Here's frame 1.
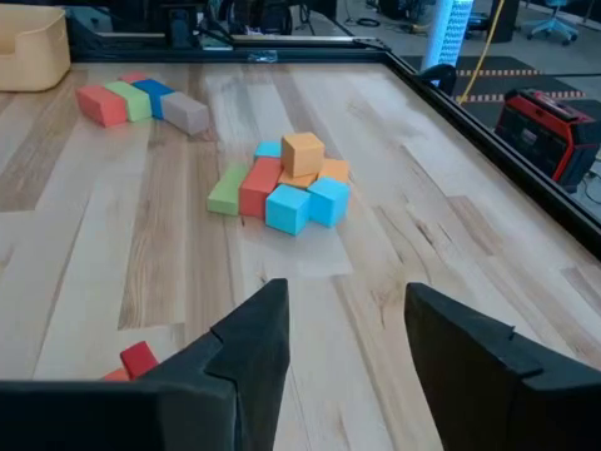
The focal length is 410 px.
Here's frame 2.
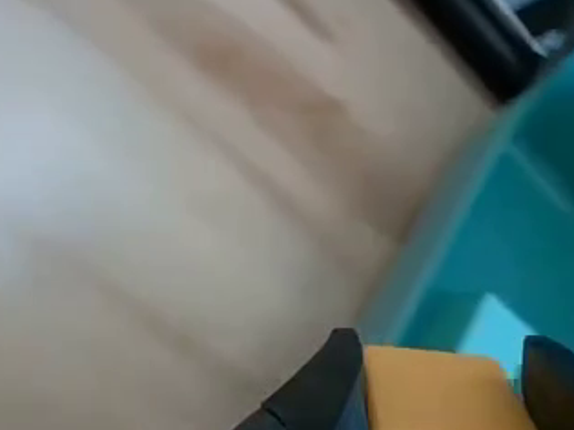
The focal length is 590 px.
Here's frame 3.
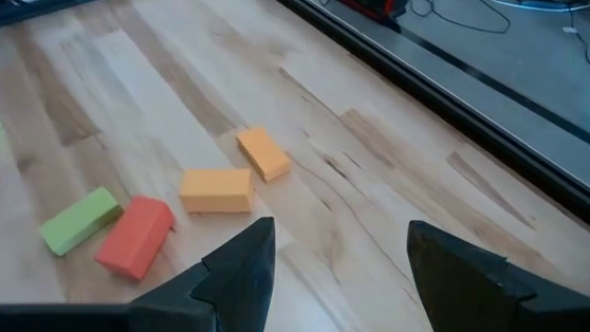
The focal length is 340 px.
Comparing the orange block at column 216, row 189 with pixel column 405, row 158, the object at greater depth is pixel column 405, row 158.
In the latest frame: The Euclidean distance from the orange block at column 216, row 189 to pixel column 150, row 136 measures 5.1 in.
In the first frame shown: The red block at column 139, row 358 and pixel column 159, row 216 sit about 6.8 in from each other.
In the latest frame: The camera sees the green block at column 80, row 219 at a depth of 12.0 in.
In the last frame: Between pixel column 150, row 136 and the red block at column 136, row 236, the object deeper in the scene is pixel column 150, row 136.
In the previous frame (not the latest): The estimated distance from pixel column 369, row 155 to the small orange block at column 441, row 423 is 6.8 in.
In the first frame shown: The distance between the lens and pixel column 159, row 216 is 14.5 in.
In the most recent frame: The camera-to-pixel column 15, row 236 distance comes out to 12.3 in.
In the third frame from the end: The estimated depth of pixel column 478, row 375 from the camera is 2.7 in.
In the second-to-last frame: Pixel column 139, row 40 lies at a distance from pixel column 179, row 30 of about 0.6 in.
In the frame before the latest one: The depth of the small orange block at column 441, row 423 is 3.3 in.
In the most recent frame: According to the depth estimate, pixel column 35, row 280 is 11.3 in from the camera.
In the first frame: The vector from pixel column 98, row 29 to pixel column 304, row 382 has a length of 33.0 in.
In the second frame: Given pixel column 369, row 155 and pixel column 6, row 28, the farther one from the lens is pixel column 369, row 155.
